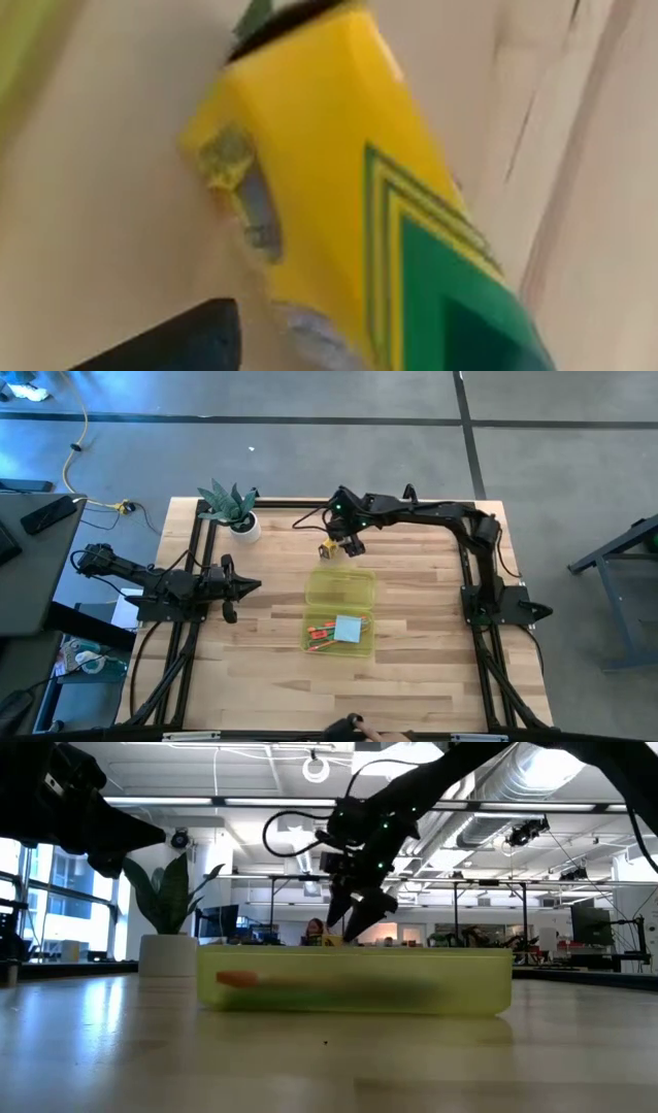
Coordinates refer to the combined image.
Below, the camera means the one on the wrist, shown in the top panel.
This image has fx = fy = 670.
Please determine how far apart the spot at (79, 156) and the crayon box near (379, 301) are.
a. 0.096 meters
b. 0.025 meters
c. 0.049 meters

a. 0.096 meters

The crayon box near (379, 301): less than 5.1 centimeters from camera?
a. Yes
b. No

b. No

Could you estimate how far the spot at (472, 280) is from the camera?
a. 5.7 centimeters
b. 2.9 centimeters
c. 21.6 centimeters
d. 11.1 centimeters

d. 11.1 centimeters

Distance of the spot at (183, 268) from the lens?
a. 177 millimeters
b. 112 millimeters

a. 177 millimeters

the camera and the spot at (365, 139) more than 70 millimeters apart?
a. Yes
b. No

a. Yes

